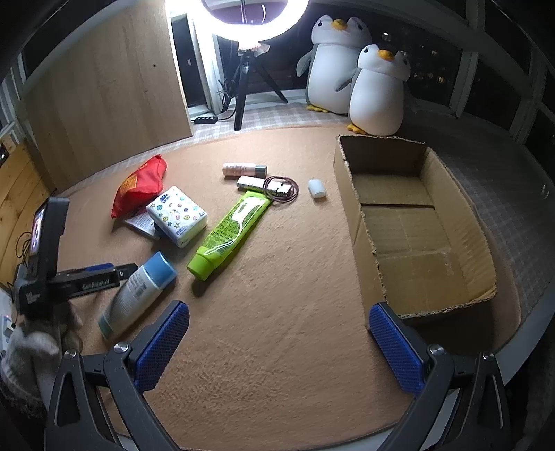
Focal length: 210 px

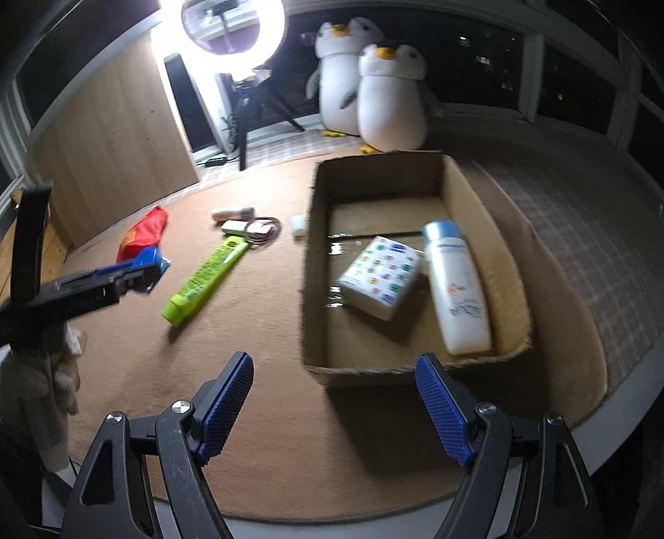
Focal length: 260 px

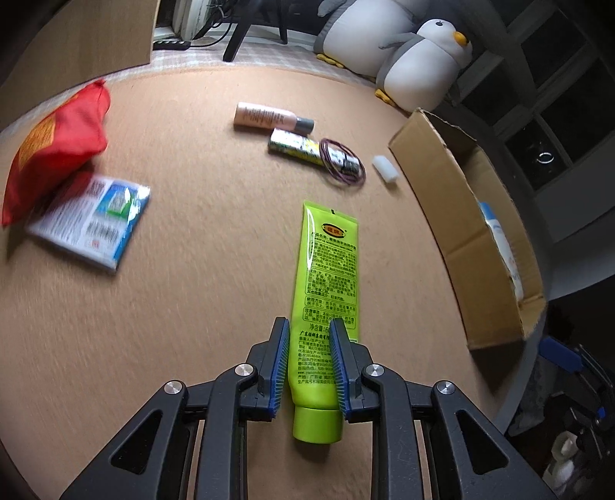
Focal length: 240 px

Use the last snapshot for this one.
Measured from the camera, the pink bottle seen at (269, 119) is 18 cm away.
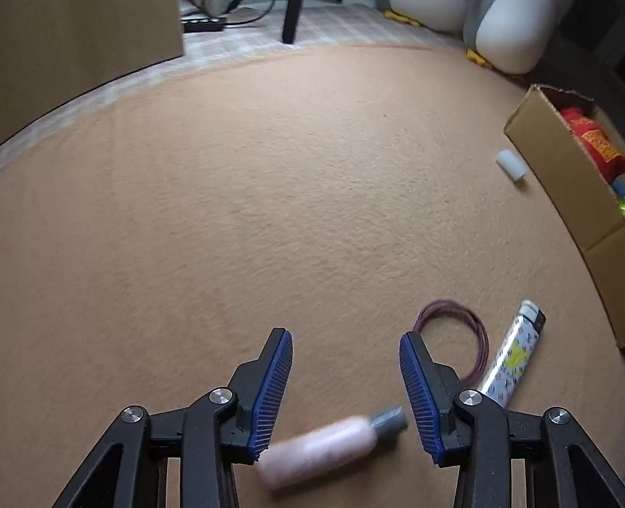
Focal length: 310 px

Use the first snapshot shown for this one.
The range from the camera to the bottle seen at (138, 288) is 21 cm.
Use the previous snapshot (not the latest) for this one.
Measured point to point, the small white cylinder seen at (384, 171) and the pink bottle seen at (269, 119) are 12 cm apart.
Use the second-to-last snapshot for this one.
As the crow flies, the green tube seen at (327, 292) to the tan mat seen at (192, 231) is 9 cm.
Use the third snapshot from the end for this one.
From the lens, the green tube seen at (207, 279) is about 29 cm away.
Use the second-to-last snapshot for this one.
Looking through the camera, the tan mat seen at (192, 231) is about 13 cm away.
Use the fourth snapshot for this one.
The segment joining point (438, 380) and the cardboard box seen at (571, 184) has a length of 24 cm.
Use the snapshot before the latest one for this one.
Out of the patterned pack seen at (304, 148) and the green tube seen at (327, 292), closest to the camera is the green tube.
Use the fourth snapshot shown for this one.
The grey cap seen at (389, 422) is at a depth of 13 cm.
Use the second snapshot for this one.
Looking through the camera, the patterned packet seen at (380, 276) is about 22 cm away.
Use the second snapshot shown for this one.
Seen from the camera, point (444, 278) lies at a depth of 21 cm.
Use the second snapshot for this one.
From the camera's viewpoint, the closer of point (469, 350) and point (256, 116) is point (469, 350).
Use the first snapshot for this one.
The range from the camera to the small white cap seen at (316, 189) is 29 cm.
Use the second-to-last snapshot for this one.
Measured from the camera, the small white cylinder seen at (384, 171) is 21 cm away.
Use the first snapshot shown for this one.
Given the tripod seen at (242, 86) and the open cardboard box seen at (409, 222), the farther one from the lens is the tripod.
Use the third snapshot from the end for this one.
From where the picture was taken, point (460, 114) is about 52 cm away.
